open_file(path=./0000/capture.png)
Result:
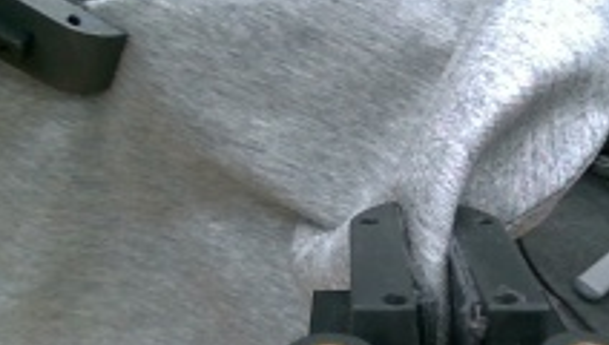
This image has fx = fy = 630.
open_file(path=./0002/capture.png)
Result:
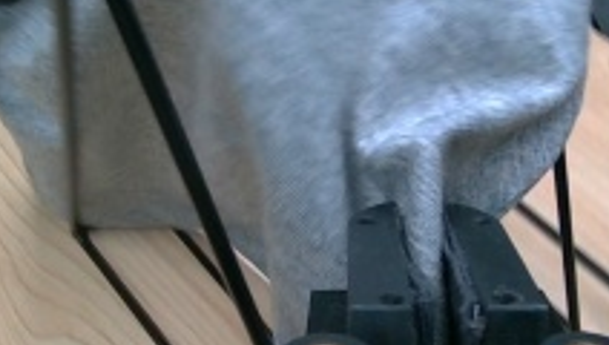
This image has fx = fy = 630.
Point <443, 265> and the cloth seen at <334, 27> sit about 6.8 centimetres from each other.
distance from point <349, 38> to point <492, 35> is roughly 3.2 centimetres
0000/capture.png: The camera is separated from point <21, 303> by 19.3 centimetres.
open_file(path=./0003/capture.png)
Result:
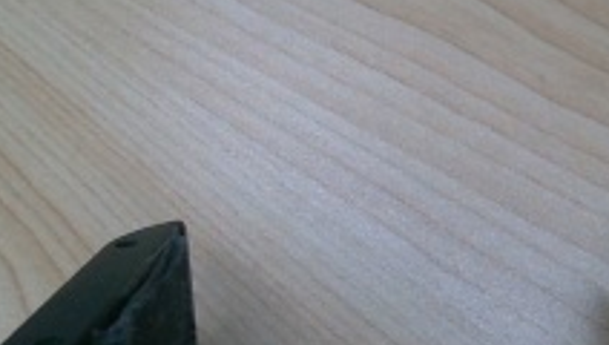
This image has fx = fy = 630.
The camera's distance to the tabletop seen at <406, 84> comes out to 13.1 centimetres.
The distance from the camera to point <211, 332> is 10.9 centimetres.
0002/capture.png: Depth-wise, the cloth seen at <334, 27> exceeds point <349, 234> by 4.7 centimetres.
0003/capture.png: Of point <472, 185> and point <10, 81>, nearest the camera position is point <472, 185>.
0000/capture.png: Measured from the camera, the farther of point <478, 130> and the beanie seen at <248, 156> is the beanie seen at <248, 156>.
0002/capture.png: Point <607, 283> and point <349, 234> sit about 20.3 centimetres from each other.
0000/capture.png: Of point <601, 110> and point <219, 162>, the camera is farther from point <219, 162>.
